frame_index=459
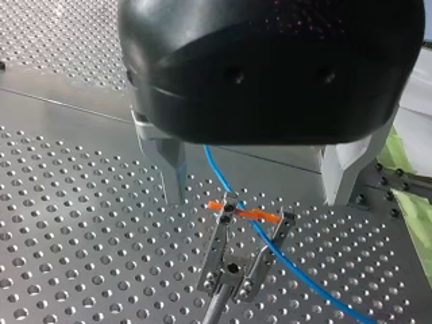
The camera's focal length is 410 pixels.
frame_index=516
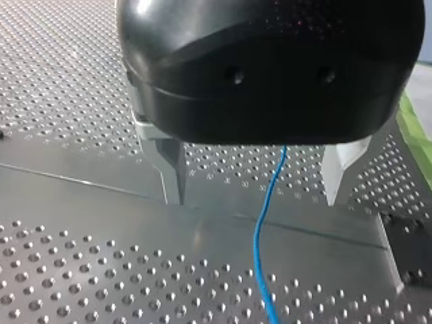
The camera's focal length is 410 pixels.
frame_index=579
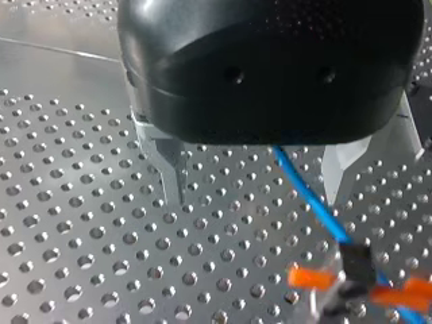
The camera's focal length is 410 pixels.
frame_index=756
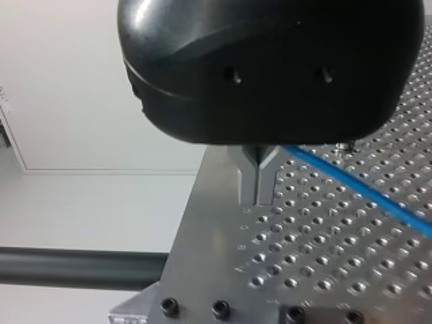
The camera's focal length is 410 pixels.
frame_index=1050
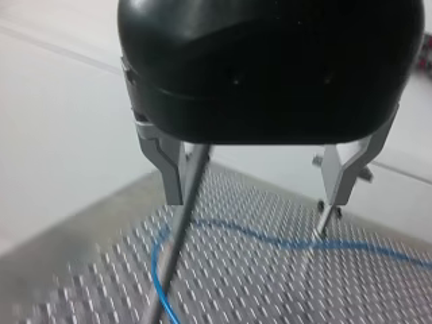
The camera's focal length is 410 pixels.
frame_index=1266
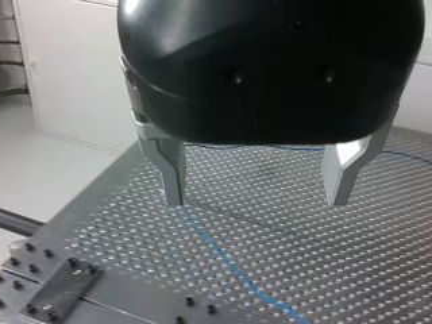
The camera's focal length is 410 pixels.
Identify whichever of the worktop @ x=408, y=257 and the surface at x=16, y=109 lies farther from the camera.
the surface at x=16, y=109
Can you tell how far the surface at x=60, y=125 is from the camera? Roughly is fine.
~80 inches
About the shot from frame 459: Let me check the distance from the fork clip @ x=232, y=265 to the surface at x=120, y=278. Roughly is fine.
~6 inches
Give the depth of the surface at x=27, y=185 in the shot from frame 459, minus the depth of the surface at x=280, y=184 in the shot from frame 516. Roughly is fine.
-3 inches
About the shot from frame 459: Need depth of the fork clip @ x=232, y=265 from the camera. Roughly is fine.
~8 inches
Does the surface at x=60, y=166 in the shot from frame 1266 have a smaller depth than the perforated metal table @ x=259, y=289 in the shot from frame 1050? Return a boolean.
false
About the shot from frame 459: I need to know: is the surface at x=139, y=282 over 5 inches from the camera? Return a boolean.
true
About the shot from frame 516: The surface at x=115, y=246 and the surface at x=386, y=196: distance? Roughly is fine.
~13 inches
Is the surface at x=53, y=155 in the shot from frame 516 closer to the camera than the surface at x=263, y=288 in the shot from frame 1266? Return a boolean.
true
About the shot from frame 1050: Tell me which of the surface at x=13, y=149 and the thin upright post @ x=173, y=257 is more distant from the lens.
the surface at x=13, y=149
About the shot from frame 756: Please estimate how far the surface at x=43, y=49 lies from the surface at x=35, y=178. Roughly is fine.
~22 inches
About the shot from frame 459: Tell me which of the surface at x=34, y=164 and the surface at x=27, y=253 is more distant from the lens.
the surface at x=34, y=164
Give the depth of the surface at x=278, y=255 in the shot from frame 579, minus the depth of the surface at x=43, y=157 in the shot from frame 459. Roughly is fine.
-6 inches
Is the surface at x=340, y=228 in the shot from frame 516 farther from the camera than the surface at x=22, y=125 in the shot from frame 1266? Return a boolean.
false
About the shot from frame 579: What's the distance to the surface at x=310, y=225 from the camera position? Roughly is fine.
~11 inches
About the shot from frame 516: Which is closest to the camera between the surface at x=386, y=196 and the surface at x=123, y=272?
the surface at x=123, y=272
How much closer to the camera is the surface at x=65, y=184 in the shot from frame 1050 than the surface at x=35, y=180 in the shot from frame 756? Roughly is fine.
12 inches
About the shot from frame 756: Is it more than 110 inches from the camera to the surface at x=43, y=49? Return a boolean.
false
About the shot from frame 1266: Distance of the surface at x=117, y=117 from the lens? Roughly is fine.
~74 inches
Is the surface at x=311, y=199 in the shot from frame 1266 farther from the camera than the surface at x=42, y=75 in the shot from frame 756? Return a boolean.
false
